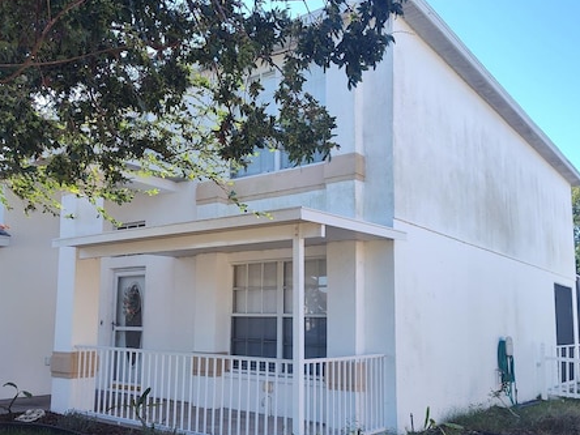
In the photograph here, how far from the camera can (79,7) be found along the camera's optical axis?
4.27 metres

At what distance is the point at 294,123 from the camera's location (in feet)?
16.5

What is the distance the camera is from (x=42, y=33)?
13.2ft

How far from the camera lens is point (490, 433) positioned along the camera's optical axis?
829 cm

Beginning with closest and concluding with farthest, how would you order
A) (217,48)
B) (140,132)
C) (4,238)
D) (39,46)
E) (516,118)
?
1. (39,46)
2. (217,48)
3. (140,132)
4. (4,238)
5. (516,118)

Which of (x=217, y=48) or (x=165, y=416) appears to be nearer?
(x=217, y=48)

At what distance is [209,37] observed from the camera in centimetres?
486

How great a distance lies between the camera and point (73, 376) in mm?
8590

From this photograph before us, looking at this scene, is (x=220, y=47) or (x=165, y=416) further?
(x=165, y=416)

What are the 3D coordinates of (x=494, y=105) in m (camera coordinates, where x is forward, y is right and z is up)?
(12.22, 4.34, 2.38)

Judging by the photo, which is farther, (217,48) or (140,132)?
(140,132)

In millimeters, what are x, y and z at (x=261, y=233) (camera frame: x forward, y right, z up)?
(6740, -355, -198)

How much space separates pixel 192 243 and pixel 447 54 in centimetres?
582

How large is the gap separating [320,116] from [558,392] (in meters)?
10.9

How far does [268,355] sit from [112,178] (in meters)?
4.16

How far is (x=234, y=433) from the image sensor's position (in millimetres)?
7271

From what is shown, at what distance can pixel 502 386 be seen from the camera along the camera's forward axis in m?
10.6

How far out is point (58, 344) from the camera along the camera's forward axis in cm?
913

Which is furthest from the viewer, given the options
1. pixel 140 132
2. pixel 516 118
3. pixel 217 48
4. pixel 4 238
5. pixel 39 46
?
pixel 516 118

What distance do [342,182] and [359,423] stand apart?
3.40m

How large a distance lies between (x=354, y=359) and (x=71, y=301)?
16.5 feet

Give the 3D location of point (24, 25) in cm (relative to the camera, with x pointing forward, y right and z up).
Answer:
(423, -209, 150)

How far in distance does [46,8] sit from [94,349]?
19.7 ft
